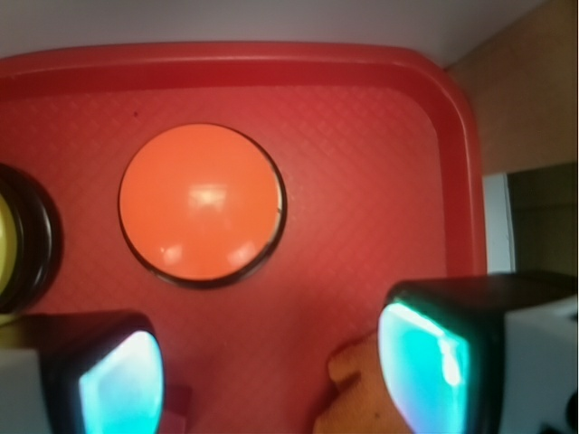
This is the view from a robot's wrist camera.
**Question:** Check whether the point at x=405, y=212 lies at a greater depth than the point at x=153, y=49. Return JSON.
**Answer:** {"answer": true}

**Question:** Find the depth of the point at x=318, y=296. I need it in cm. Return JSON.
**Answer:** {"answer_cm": 16.9}

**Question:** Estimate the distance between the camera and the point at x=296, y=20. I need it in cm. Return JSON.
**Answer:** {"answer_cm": 14.4}

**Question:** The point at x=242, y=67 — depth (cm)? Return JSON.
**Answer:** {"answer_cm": 15.7}

